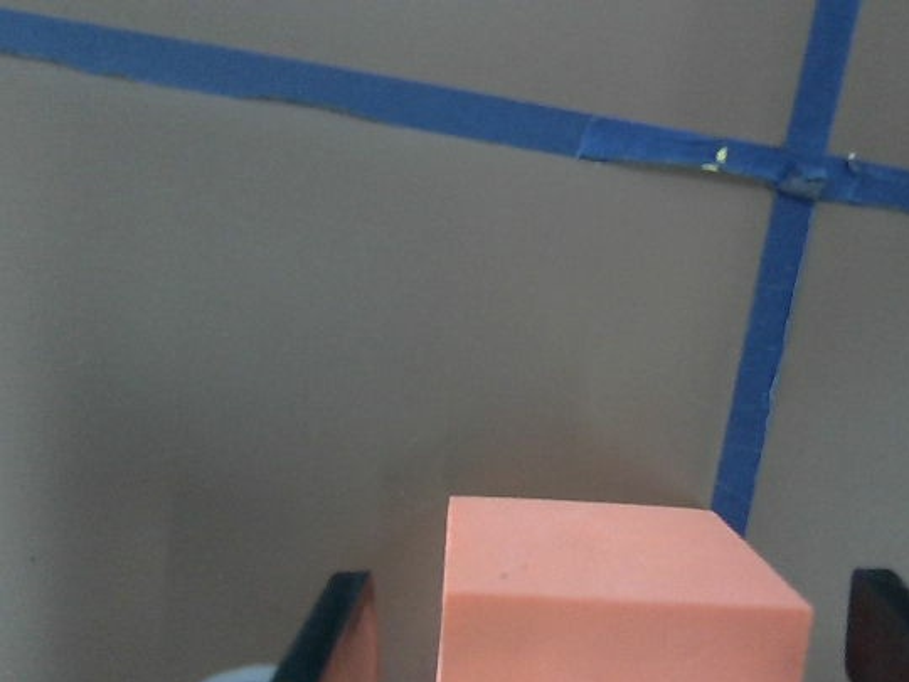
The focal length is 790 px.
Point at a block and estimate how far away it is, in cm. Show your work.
Position in the image: (623, 649)
Endpoints: (440, 651), (801, 671)
Apparent span = sqrt((801 - 440)^2 + (671 - 651)^2) = 362 px
Real span: about 5.8 cm
Distance = focal length * real span / apparent span = 790 * 5.8 / 362 = 12.7 cm
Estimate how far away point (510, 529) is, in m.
0.158
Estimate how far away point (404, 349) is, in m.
0.174
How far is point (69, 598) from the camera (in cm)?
17.6
